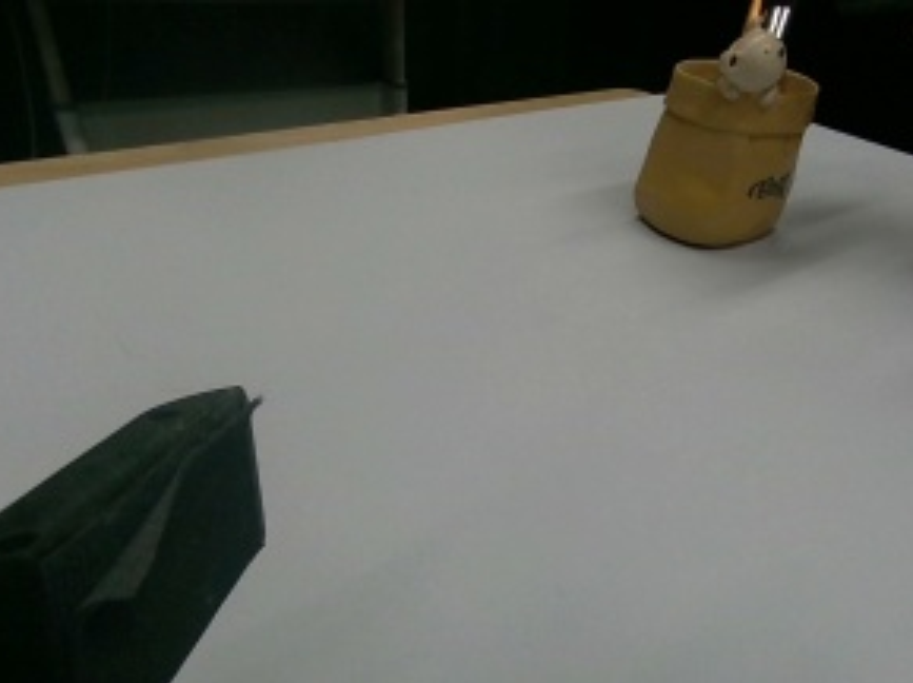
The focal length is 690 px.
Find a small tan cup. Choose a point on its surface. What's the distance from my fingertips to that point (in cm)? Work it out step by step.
Where the fingertips would meet: at (586, 425), depth ≈ 11.4 cm
Small tan cup: at (721, 166), depth ≈ 33.3 cm
Ahead = object depth − fingertip depth = 33.3 − 11.4 = 21.9 cm
Right of the fingertips ≈ 8.4 cm
Down from the fingertips ≈ -11.2 cm
Total distance = √(ahead² + right² + down²) = √(21.9² + 8.4² + (-11.2)²) = 26.0 cm
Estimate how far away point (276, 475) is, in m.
0.202
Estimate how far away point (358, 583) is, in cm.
17.4
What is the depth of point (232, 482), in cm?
7.9
